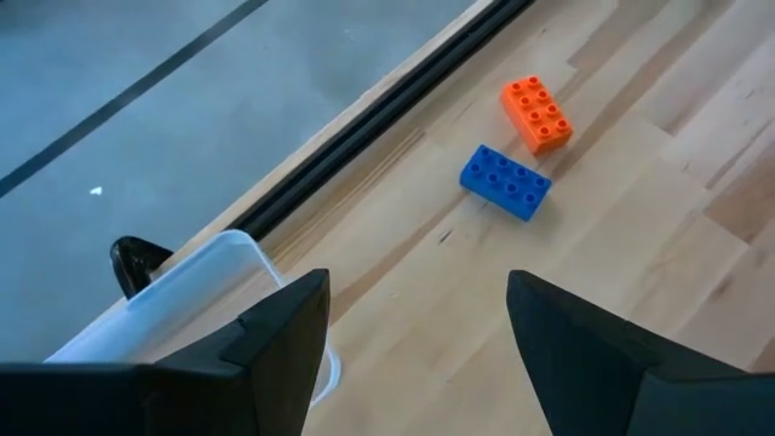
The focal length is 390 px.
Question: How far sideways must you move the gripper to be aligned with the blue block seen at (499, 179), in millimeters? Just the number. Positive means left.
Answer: -74

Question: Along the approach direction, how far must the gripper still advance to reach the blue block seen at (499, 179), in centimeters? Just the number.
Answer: 20.2

